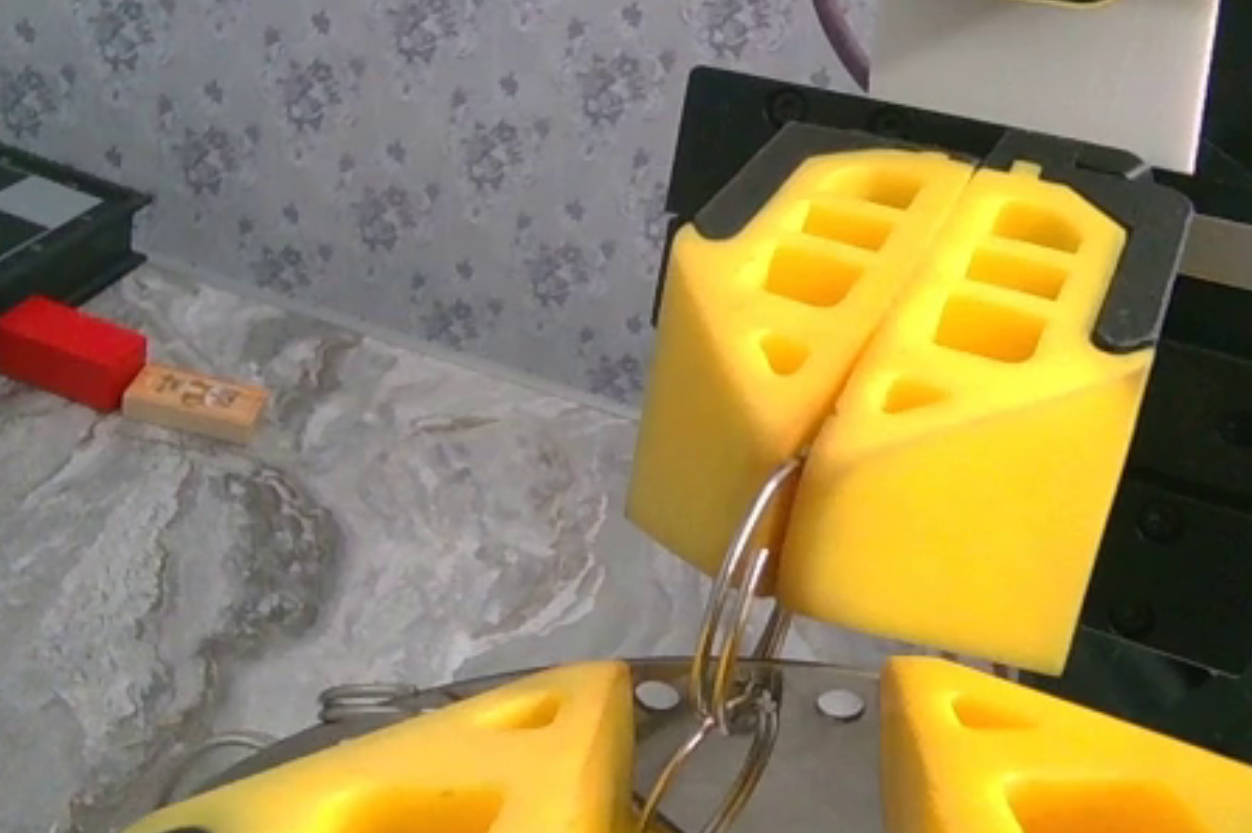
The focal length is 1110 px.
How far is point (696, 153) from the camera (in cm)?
17.1
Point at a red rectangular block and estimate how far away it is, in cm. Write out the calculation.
Position in the image: (52, 347)
Opposite edges: (51, 392), (80, 313)
Apparent size = √((80 - 51)² + (392 - 313)²) = 84 px
Real size ≈ 4.0 cm
Depth = focal length × real size / apparent size = 1110 × 4.0 / 84 = 52.9 cm
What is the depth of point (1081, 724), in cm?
7.6
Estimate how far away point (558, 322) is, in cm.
73.3
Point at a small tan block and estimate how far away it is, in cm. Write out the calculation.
Position in the image: (170, 398)
Opposite edges: (128, 388), (257, 417)
Apparent size = √((257 - 128)² + (417 - 388)²) = 132 px
Real size ≈ 6.1 cm
Depth = focal length × real size / apparent size = 1110 × 6.1 / 132 = 51.3 cm
